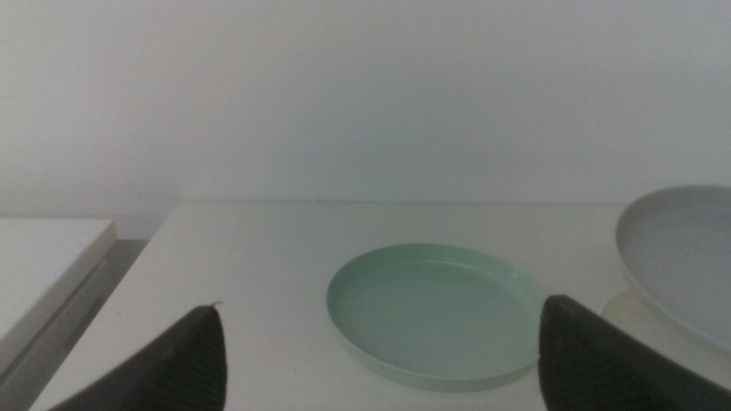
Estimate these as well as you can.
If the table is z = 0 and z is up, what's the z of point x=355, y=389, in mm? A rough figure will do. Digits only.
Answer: 0
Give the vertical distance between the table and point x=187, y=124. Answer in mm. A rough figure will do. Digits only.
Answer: 98
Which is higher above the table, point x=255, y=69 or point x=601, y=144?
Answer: point x=255, y=69
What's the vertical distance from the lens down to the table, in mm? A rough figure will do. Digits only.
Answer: 266
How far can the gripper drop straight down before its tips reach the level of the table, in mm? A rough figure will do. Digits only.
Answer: 188
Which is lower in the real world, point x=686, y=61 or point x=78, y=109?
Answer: point x=78, y=109
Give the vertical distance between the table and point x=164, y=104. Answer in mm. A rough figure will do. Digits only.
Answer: 121
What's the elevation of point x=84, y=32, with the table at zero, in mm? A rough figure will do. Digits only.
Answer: 198
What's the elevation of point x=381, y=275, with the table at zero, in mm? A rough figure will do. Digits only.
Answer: 0
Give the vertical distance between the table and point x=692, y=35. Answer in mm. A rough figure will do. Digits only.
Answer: 204
